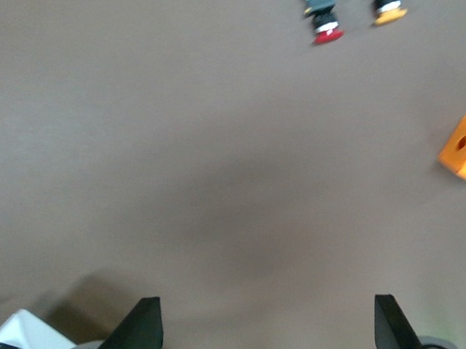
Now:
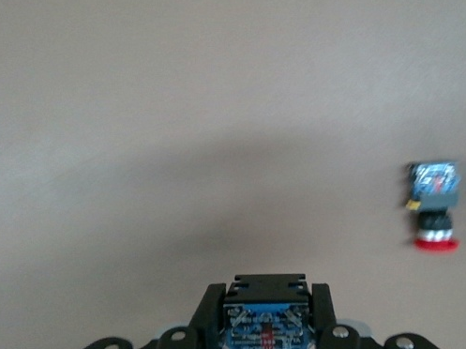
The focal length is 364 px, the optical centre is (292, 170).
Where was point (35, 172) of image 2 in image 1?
[53, 45]
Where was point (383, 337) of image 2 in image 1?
[313, 114]
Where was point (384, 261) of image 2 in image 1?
[302, 59]
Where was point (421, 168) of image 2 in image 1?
out of view
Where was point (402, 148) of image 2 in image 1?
out of view
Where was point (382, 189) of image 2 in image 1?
[288, 6]
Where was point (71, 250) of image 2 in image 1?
[93, 96]
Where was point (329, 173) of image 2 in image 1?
[250, 2]
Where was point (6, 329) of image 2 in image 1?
[67, 160]
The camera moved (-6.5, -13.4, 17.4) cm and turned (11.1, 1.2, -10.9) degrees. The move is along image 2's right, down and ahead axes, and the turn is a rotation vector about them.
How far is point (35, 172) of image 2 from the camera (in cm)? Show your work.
Match in image 1: (53, 45)
Lens distortion: small
Without the rotation = (53, 45) rotated by (-11.1, -1.2, 10.9) degrees = (76, 77)
Parallax in y = 77 - 172 = -95 px
Pixels from centre = 77 - 170 = -93 px
Depth = (focal length × move down - pixels from centre × move ahead) / parallax = (364 × (-13.4) - (-93) × 17.4) / (-95) = (-4877.6 - (-1618.2)) / (-95) = -3259.4 / (-95) = 34.3 cm
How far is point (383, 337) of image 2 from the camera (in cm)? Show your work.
Match in image 1: (313, 114)
Lens distortion: small
Without the rotation = (313, 114) rotated by (-11.1, -1.2, 10.9) degrees = (309, 189)
Parallax in y = 189 - 337 = -148 px
Pixels from centre = 189 - 170 = 19 px
Depth = (focal length × move down - pixels from centre × move ahead) / parallax = (364 × (-13.4) - 19 × 17.4) / (-148) = (-4877.6 - 330.6) / (-148) = -5208.2 / (-148) = 35.2 cm
